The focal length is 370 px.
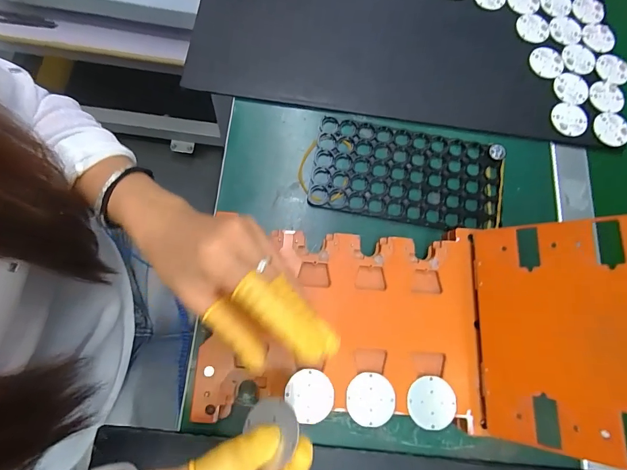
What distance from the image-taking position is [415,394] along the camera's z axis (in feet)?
1.057

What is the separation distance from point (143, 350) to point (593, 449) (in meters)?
0.463

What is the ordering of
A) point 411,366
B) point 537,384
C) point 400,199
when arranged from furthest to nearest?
point 400,199, point 411,366, point 537,384

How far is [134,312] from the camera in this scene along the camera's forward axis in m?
0.461

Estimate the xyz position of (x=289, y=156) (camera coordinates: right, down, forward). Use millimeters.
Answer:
(-26, -82, 378)

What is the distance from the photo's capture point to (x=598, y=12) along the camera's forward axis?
45.1 cm

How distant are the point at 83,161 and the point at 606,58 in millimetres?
568

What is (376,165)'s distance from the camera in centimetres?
38.4

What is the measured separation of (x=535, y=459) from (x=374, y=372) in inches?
6.45

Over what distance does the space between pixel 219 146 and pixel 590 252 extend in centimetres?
89.5

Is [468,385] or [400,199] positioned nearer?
[468,385]

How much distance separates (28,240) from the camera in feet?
0.828

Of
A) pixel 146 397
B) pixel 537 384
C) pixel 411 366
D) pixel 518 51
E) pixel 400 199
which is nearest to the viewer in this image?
pixel 537 384

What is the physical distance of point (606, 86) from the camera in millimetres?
428

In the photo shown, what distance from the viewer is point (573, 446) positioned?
27.3 cm

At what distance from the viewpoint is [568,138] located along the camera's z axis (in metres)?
0.412

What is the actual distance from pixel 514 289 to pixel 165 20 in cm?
62.3

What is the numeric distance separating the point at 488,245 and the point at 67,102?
0.404 m

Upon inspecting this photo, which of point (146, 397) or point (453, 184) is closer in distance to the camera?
point (453, 184)

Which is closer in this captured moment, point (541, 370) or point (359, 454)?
point (541, 370)

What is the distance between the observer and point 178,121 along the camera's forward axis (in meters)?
0.926

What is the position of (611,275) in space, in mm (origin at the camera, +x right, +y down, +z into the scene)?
(206, 27, 272)

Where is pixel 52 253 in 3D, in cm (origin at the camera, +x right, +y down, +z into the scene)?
(-20.3, 1.3, 28.1)
